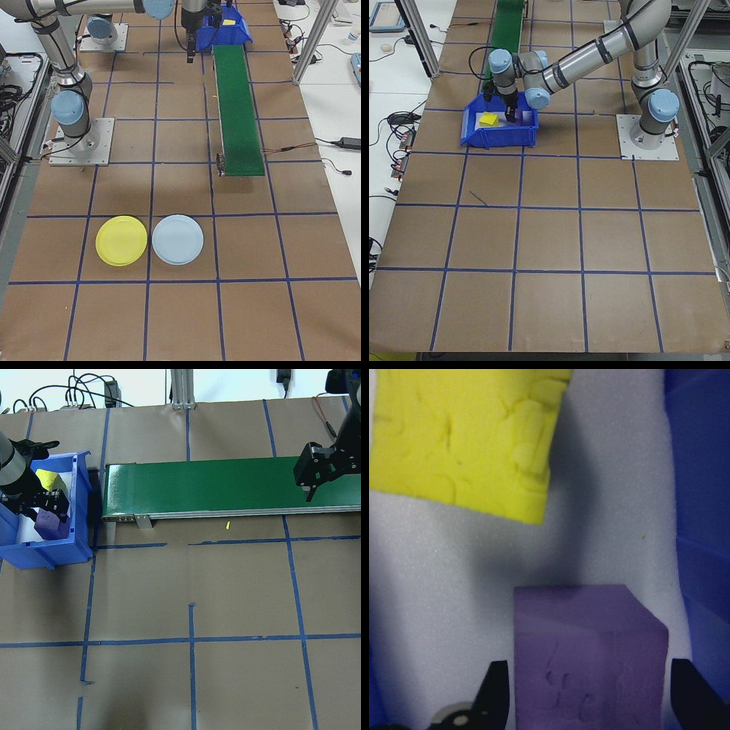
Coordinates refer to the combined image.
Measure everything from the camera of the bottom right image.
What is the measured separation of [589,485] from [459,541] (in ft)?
0.229

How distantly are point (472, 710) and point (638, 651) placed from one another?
2.41 inches

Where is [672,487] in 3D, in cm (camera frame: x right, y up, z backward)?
(6.3, 3.2, -17.6)

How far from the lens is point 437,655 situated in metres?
0.183

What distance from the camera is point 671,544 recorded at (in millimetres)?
182

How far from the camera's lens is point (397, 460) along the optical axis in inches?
4.22

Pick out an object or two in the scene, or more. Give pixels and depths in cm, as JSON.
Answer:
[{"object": "purple block", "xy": [589, 663], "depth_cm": 12.7}, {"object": "yellow block", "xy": [465, 437], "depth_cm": 10.7}]

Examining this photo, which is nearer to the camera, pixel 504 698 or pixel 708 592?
pixel 504 698

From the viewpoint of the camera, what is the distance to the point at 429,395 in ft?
0.342

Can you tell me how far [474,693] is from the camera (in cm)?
12.2

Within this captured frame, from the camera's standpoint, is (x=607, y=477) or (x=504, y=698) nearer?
(x=504, y=698)

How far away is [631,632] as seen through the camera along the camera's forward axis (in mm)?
127

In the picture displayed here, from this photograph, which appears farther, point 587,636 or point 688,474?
point 688,474

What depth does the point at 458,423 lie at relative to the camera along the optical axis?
106 mm

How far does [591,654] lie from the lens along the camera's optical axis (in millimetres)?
127

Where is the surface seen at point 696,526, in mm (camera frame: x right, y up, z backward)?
(69, 11, -162)

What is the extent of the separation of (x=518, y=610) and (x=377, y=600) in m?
0.078
